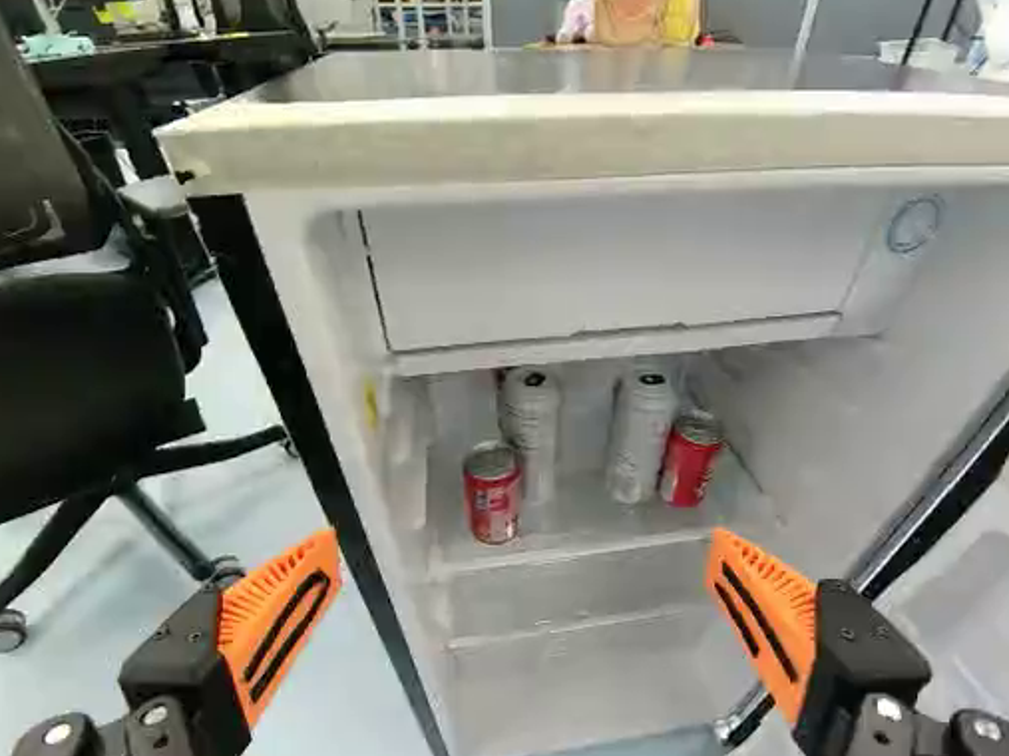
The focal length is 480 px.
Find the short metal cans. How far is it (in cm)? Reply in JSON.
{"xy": [490, 494], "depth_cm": 46.1}
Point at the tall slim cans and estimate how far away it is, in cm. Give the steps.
Pixel: (641, 438)
Opposite edges: (614, 430), (665, 441)
Size in pixels = √((665 − 614)² + (441 − 430)²) = 52 px
Actual size ≈ 5.3 cm
Distance from the camera = focal length × actual size / size in pixels = 480 × 5.3 / 52 = 48.9 cm
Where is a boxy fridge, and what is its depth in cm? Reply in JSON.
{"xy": [665, 134], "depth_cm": 17.8}
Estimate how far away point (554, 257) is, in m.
0.291
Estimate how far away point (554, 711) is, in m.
0.736
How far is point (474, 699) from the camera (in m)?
0.747
